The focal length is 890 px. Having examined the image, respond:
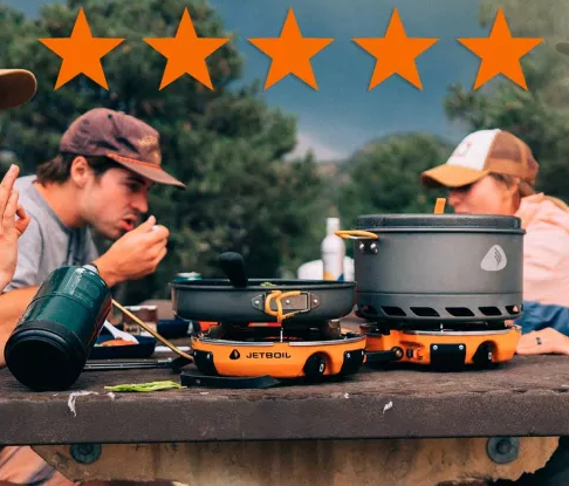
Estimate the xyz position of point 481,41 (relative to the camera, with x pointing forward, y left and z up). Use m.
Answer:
(2.44, -0.53, 0.54)

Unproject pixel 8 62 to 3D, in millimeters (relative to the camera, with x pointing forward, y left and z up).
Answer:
(4571, 1388, 905)

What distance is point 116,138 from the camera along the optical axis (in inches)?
103

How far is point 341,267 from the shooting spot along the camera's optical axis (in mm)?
2897

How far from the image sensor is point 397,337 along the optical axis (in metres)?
1.45

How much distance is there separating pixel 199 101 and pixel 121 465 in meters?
4.59

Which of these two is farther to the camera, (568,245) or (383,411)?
(568,245)

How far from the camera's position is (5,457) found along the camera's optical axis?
80.8 inches

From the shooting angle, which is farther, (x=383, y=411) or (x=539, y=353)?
(x=539, y=353)

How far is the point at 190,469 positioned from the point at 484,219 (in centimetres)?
60

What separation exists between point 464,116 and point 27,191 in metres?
2.75

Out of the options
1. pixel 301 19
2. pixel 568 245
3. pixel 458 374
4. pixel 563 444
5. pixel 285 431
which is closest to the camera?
pixel 285 431

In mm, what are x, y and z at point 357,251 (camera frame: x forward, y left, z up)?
(1477, -121, -14)

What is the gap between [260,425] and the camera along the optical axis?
1.18 meters

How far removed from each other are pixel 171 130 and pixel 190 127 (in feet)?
0.38

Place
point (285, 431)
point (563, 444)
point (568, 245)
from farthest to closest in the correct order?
point (568, 245)
point (563, 444)
point (285, 431)

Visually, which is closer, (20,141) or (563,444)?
(563,444)

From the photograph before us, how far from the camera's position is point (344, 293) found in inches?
51.8

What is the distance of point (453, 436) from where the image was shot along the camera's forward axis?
119cm

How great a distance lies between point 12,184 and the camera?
1.41m

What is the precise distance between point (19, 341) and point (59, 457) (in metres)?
0.22

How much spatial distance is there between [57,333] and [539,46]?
9.35 ft

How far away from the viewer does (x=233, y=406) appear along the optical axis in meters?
1.18
